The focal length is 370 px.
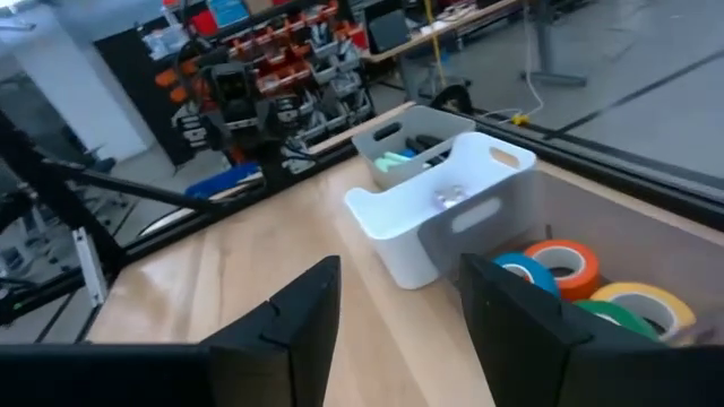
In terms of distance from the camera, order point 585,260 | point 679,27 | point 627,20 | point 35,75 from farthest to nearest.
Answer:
1. point 35,75
2. point 627,20
3. point 679,27
4. point 585,260

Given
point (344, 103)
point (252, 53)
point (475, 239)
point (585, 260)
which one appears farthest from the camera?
point (344, 103)

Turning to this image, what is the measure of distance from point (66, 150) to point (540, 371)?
5.199 metres

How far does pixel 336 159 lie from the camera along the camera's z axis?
77.3cm

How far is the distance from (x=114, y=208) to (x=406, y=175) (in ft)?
14.931

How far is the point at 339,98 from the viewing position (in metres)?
2.354

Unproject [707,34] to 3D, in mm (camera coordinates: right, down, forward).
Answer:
(2527, -1255, 2660)

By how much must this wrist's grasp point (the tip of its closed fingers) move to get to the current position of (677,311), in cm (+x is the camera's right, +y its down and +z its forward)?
(20.4, 5.4, 13.8)

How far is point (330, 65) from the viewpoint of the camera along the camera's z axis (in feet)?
7.306

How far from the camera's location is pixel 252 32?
6.948 feet

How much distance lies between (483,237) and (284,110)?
36.3cm

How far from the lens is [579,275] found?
0.972 feet

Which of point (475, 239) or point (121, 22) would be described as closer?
point (475, 239)

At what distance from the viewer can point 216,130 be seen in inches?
20.89

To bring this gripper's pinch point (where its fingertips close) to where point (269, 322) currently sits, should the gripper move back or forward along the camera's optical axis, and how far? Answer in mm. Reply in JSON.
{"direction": "back", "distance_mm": 45}

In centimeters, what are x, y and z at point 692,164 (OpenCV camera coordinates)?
(148.8, -18.5, 162.9)

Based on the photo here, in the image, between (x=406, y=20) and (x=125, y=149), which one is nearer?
(x=406, y=20)

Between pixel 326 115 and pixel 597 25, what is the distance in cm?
318.4

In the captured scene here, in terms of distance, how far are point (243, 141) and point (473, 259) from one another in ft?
1.747

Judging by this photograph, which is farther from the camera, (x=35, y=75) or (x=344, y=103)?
(x=35, y=75)

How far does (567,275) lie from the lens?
1.071 feet

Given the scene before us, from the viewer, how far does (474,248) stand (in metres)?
0.377

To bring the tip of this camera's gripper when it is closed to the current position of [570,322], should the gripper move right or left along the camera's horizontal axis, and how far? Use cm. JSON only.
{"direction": "right", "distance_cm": 2.6}

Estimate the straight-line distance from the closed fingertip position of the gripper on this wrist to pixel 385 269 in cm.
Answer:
33.4

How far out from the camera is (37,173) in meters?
0.612

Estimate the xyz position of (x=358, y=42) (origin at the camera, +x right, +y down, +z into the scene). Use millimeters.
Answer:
(-31, -1027, 2290)

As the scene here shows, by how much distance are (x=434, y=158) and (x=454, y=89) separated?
36.2cm
